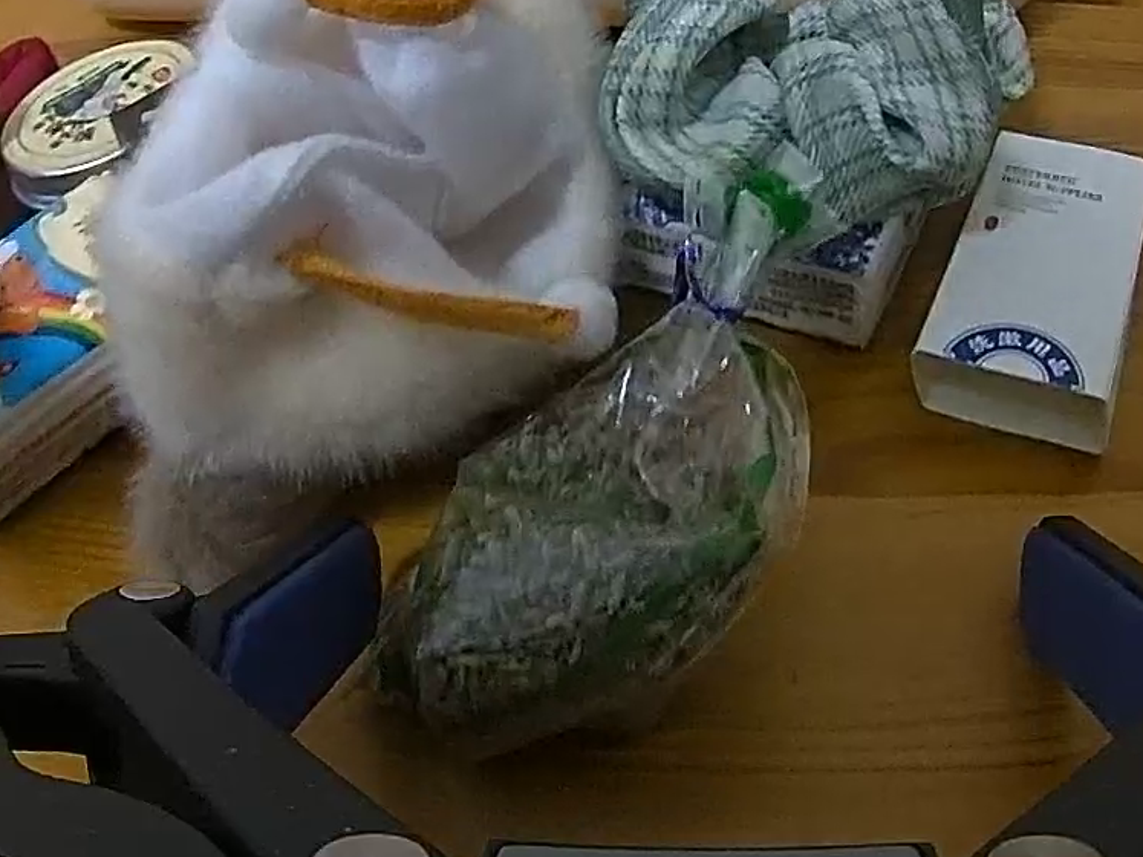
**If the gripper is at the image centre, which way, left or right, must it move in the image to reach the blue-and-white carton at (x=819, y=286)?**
right

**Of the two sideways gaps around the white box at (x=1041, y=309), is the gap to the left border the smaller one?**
no

